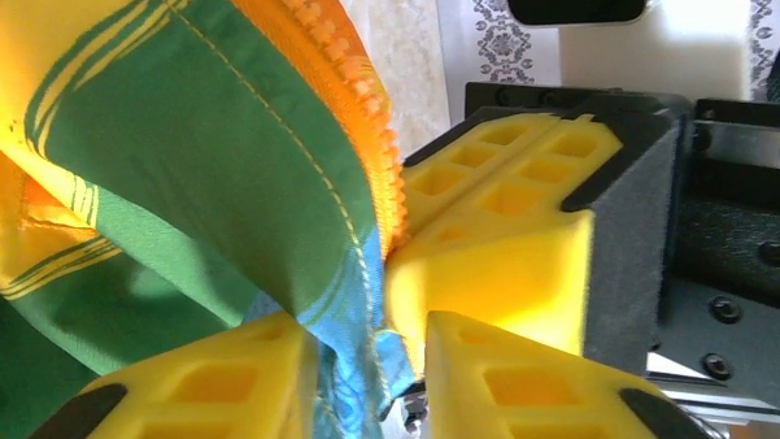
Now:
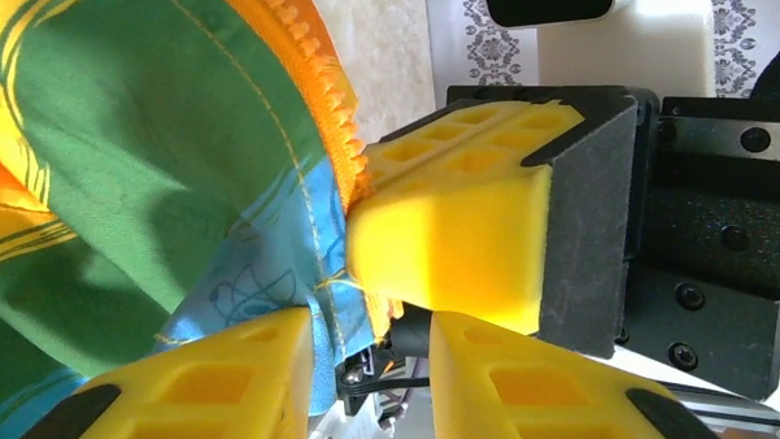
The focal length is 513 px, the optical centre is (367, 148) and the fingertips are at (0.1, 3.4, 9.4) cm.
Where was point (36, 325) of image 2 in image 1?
[88, 347]
